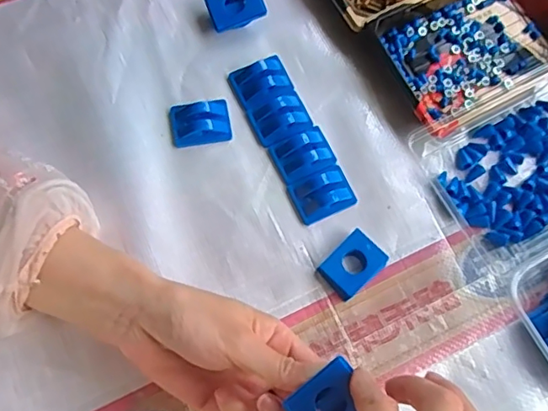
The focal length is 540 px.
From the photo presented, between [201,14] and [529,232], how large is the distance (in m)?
0.312

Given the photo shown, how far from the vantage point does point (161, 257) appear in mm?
387

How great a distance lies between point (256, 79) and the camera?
1.386 ft

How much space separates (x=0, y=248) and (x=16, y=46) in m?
0.197

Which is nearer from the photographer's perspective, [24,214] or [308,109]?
[24,214]

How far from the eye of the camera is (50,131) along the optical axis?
413 millimetres

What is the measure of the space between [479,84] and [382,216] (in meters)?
0.141

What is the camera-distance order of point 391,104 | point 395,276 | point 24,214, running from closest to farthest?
point 24,214
point 395,276
point 391,104

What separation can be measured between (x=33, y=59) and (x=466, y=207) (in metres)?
0.358

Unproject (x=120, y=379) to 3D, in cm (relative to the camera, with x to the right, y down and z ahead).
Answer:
(-10.4, 11.8, 36.1)

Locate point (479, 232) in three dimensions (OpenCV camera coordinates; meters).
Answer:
(0.155, 0.021, 0.409)

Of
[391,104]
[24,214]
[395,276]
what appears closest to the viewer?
[24,214]

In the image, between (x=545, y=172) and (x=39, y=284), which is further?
(x=545, y=172)

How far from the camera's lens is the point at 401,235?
0.408m

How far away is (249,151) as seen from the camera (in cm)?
42.0

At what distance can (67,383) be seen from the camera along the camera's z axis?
0.361 metres

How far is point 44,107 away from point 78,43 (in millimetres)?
59

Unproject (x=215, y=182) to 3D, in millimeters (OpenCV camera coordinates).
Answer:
(-44, -18, 410)

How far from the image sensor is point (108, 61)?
42.2 centimetres

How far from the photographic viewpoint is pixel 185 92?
42.9 cm

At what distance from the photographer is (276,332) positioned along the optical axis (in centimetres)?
34.4

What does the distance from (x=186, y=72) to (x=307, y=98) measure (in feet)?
0.327

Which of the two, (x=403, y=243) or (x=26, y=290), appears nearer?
(x=26, y=290)
